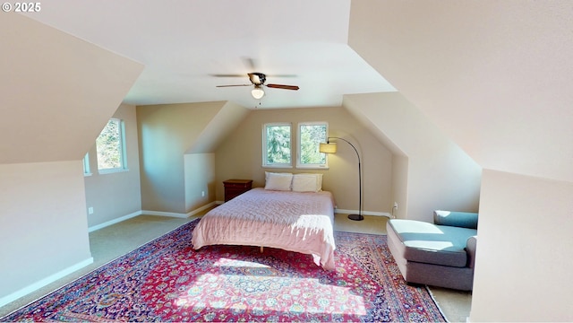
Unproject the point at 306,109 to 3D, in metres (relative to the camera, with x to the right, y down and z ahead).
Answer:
(0.46, -1.18, 4.92)

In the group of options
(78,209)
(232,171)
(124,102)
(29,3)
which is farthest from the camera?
(232,171)

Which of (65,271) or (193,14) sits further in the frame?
(65,271)

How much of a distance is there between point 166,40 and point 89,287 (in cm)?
257

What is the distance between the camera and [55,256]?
2463 mm

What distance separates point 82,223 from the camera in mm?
2738

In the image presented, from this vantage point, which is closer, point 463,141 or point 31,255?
point 463,141

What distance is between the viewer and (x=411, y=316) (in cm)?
186

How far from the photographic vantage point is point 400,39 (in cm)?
121

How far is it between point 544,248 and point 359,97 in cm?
294

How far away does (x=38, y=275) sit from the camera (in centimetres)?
231

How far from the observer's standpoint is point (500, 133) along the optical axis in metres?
0.99

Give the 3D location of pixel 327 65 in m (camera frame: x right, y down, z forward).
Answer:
(0.44, -1.04, 2.36)

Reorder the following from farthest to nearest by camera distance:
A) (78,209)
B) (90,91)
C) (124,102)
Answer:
(124,102)
(78,209)
(90,91)

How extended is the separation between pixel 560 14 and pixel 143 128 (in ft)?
18.1

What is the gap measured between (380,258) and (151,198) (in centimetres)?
459

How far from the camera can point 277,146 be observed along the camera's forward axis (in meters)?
5.24

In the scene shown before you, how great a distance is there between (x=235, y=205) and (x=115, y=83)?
213 centimetres

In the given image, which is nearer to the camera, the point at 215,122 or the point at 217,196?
the point at 215,122

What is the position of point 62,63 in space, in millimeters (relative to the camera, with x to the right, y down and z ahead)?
(-1832, -801, 1776)

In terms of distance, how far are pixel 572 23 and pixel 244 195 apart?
409 cm

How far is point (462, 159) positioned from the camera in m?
3.20

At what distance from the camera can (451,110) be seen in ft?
4.16
